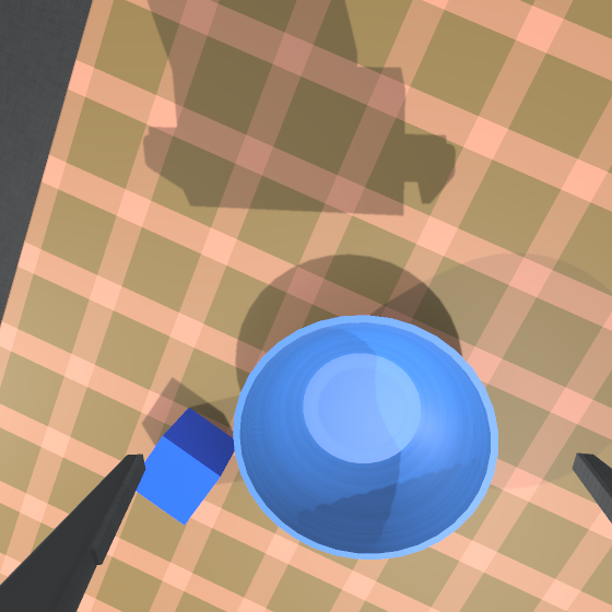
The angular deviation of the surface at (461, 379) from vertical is 21 degrees.
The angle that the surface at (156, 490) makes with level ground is 0 degrees.
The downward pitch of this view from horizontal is 77 degrees.
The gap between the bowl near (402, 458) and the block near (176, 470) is 1.4 cm.
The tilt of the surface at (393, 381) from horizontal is 1 degree.
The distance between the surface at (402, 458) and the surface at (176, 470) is 11.0 cm.
